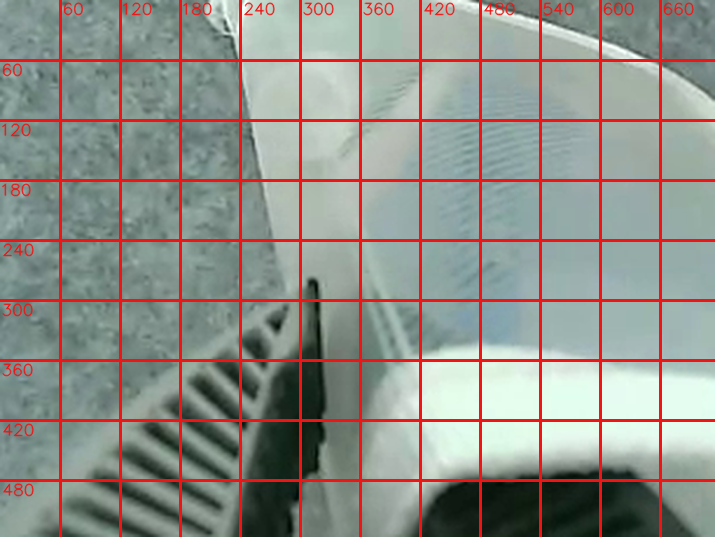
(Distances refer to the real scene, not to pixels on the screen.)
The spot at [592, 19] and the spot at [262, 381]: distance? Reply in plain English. Straight line: 23.3 cm.
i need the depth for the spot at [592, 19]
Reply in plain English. Around 31.9 cm.
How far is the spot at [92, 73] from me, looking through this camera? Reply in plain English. Approximately 27.2 cm.
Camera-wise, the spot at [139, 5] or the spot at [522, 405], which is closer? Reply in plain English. The spot at [522, 405] is closer.
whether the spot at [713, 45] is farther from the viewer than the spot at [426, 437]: yes
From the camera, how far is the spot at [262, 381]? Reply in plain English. Its depth is about 12.1 cm.
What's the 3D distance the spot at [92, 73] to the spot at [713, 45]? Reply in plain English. Straight line: 19.5 cm.
